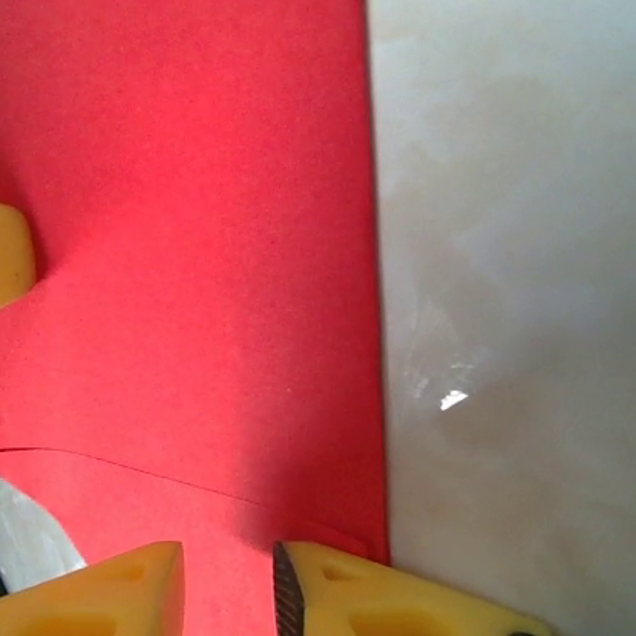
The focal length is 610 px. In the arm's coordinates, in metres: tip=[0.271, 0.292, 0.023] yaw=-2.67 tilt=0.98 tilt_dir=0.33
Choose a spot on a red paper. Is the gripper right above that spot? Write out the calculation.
Red paper: at (172, 120)
Going straight down, the gripper lands at: (279, 549)
Error right in the image ≈ -0.020 m
Error up in the image ≈ 0.065 m
Image right, in the arm's axes = (cos(yaw), sin(yaw)) = (cos(-2.67), sin(-2.67)) = (-0.891, -0.454)
Image up, in the arm's axes = (-sin(yaw), cos(yaw)) = (0.454, -0.891)
Move = error right × image right + error up × image up = -0.020 × (-0.891, -0.454) + 0.065 × (0.454, -0.891) = (0.047, -0.049) m
Target = tip + move = (0.271, 0.292) + (0.047, -0.049) = (0.318, 0.243) m
Length of the move = √(0.047² + (-0.049)²) = 0.068 m
Lined up (within 0.02 m)? 0.068 ≥ 0.02, so no
